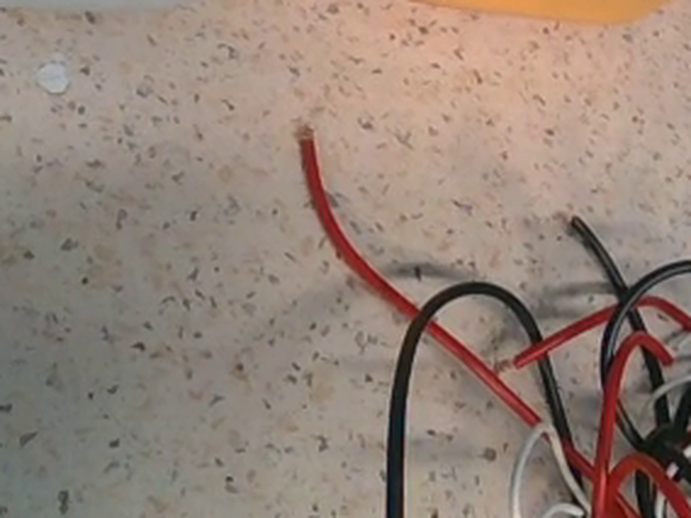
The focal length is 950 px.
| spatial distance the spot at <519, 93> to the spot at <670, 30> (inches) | 3.2 |
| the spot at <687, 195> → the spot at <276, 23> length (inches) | 5.7 |
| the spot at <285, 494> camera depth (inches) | 8.1 |
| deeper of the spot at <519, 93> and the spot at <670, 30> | spot at <670, 30> |
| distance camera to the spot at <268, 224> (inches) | 8.9 |
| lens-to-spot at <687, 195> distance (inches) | 11.9 |
